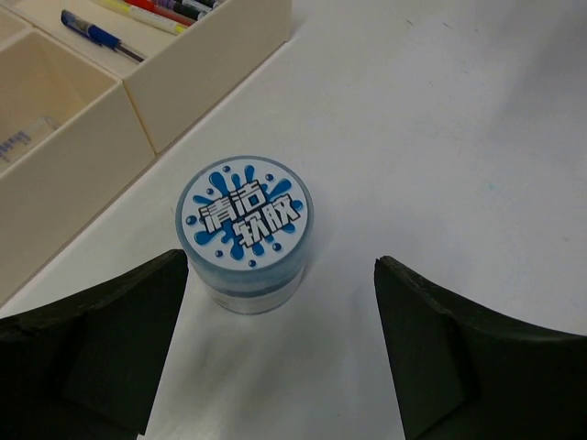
(1) Sideways, where's the blue pen compared to the fingertips in mm?
Solution: Left: 173 millimeters
(2) What distance is the round blue-and-white cylinder from the robot's fingertips in mm?
Solution: About 33 millimeters
(3) How far forward along the gripper's pointing direction does the blue pen sit relative to the gripper's fingertips in mm?
Solution: About 236 millimeters
